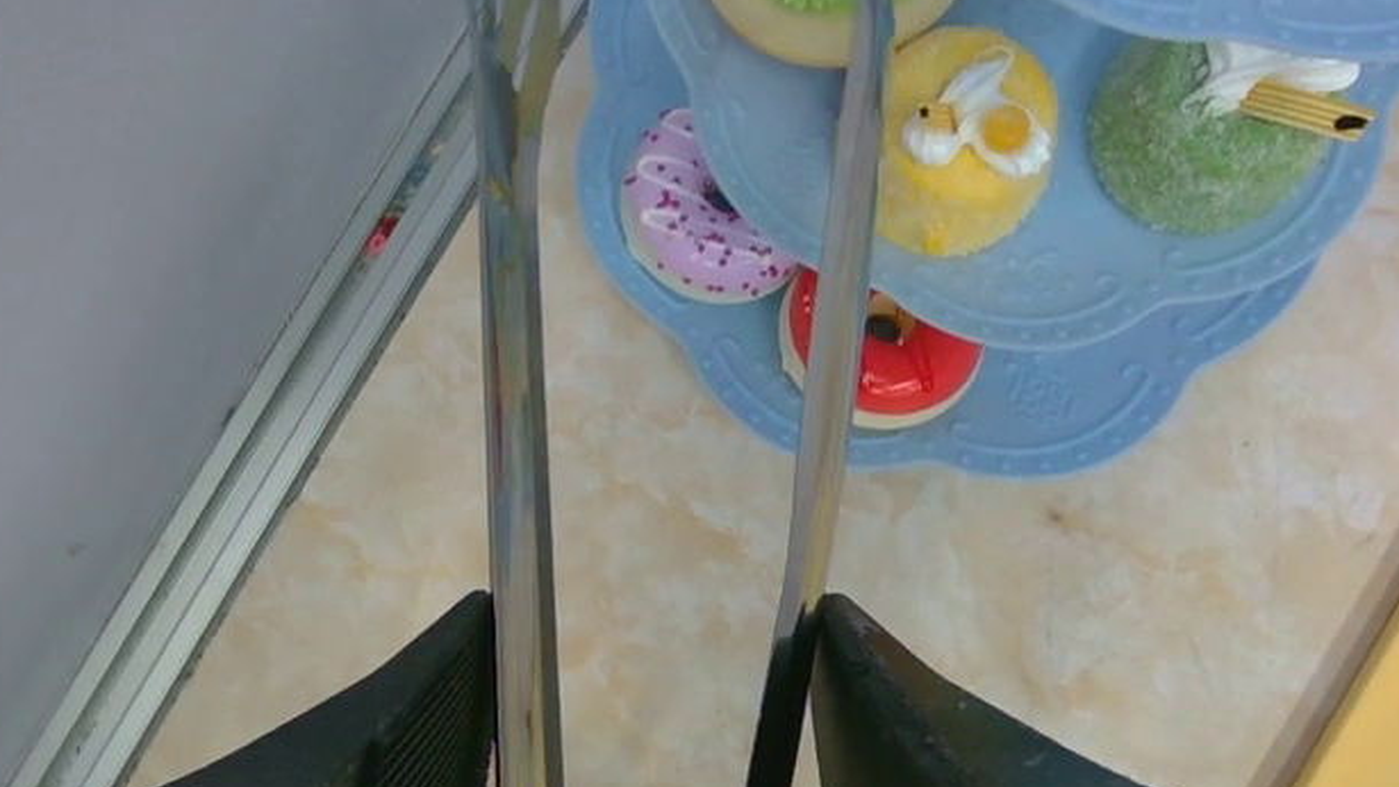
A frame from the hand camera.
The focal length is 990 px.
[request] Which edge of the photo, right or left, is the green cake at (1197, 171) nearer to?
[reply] right
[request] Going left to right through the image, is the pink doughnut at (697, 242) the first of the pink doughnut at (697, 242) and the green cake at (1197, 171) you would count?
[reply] yes
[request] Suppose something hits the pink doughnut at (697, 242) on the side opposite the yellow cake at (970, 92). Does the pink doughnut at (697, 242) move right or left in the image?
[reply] right
